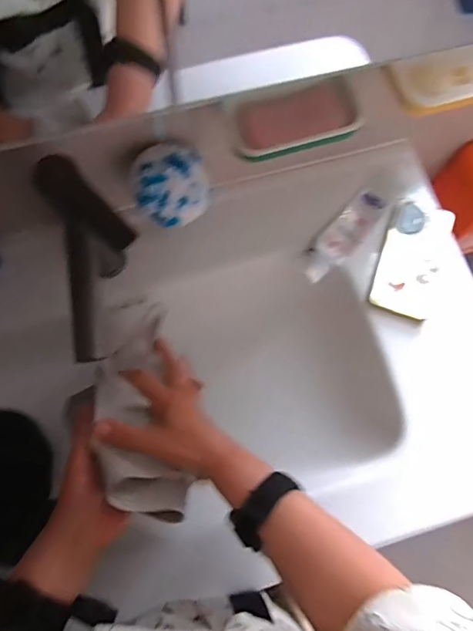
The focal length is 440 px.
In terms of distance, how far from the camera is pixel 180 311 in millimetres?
615

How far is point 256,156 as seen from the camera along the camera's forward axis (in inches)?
16.74

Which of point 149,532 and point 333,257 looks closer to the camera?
point 149,532

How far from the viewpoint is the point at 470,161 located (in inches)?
27.95

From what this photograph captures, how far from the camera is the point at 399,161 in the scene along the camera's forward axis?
2.001 feet

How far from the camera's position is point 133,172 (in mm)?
477

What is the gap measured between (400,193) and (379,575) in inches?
18.31

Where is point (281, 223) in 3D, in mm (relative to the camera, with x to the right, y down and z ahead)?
(62, -126, 606)

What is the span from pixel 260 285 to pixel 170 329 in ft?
0.46

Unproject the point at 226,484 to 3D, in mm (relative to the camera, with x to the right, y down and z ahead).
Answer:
(-9, 149, 390)

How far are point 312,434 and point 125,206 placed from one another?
15.17 inches

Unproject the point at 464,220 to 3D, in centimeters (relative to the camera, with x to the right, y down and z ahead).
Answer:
(37.5, -15.6, 72.7)

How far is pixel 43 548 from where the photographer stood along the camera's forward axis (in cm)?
38.1

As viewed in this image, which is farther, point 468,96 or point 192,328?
point 192,328

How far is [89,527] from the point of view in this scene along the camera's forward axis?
39.8cm

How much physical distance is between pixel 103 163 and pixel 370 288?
35.6 centimetres

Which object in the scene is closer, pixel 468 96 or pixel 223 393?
pixel 468 96

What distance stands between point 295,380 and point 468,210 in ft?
1.34

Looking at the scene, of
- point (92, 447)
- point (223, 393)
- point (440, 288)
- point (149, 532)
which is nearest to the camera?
point (92, 447)

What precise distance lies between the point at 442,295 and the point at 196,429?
36.4 cm

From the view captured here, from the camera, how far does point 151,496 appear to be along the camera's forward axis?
39.7 centimetres

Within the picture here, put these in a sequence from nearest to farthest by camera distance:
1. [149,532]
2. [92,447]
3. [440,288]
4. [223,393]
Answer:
1. [92,447]
2. [149,532]
3. [440,288]
4. [223,393]

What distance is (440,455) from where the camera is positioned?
53.4cm
